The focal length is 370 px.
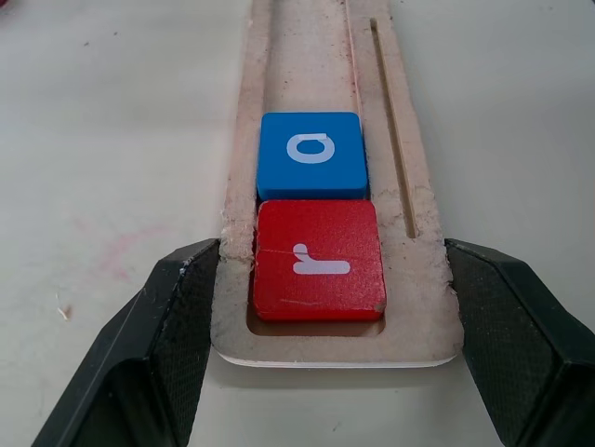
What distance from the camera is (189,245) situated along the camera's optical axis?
0.096 m

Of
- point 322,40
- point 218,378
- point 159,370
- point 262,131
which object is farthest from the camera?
point 322,40

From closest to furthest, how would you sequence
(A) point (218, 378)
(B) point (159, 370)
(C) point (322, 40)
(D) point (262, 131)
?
(B) point (159, 370)
(A) point (218, 378)
(D) point (262, 131)
(C) point (322, 40)

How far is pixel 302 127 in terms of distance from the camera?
0.373 ft

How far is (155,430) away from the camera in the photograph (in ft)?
0.209

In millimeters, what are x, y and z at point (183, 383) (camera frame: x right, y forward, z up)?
(-22, 70, -30)

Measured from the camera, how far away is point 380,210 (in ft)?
0.341

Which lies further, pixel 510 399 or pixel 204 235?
pixel 204 235

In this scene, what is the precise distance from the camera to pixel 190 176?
0.108m

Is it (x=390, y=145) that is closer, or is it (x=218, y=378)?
(x=218, y=378)

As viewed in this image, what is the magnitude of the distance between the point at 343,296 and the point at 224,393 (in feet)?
0.111

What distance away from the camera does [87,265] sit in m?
0.094

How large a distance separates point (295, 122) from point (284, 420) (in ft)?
0.273

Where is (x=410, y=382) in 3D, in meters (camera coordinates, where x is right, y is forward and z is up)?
(0.025, 0.080, -0.034)

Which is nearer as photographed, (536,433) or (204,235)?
(536,433)

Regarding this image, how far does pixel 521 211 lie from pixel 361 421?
7.0cm

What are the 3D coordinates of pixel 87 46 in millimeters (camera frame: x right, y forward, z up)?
(-80, 137, 70)

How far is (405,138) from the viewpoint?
0.375 ft

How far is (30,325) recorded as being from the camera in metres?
0.086

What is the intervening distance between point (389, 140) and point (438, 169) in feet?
0.059

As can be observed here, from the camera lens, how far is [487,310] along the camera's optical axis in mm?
78

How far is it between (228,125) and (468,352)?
0.313 ft

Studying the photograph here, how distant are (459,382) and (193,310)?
61 mm
